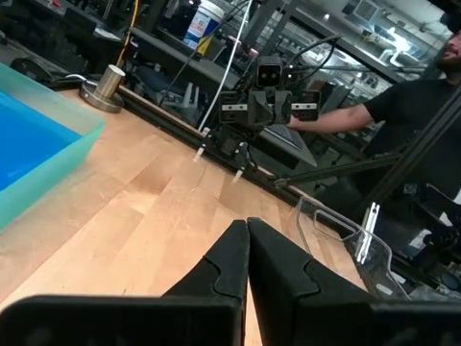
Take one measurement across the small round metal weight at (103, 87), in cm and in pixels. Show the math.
Physical span ≈ 7.8 cm
Opposite edges: (80, 85), (117, 89)
Span in the image = √((117 − 80)² + (89 − 85)²) = 37 px
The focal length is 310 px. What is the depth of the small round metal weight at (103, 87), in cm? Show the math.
Distance from the camera = focal length × physical span / span in the image = 310 × 7.8 / 37 = 65.4 cm
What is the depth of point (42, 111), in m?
0.438
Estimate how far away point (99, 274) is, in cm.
29.8
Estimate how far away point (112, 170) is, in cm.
47.9
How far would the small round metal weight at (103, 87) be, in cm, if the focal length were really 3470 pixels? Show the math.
Distance from the camera = focal length × physical span / span in the image = 3470 × 7.8 / 37 = 731.5 cm
